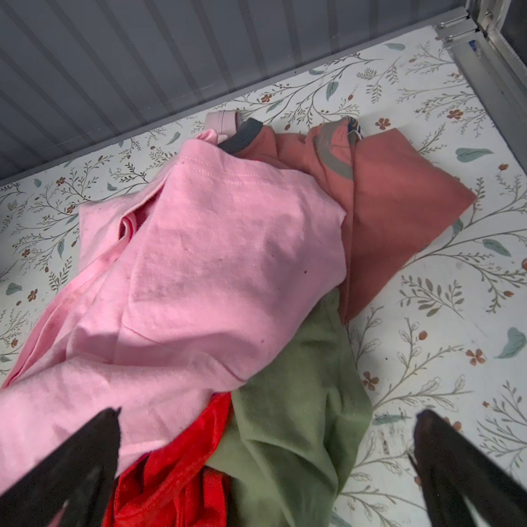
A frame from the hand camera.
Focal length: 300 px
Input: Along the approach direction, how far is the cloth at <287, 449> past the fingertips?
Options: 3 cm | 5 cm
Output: 5 cm
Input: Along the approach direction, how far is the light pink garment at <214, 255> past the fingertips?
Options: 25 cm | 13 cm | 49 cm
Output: 13 cm
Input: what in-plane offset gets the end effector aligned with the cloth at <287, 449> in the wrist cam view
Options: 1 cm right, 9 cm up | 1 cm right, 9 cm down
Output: 1 cm right, 9 cm down
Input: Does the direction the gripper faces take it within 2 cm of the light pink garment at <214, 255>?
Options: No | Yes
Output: No
